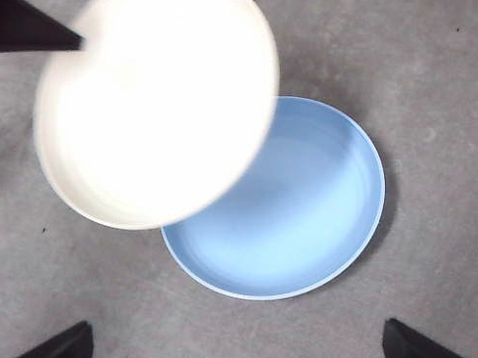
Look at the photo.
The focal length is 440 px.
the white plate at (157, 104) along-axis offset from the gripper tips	0.24 metres
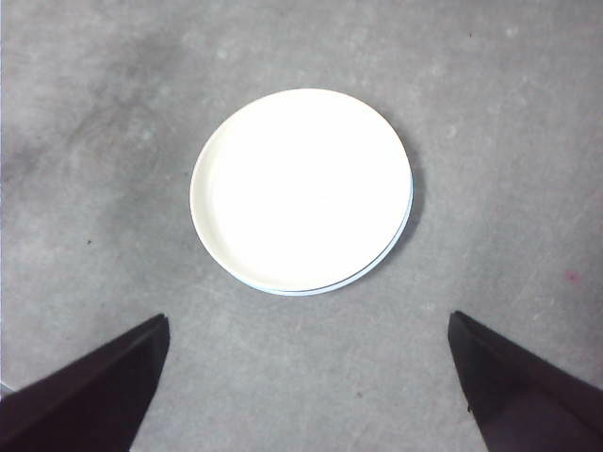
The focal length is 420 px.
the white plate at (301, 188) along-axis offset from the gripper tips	0.30 metres
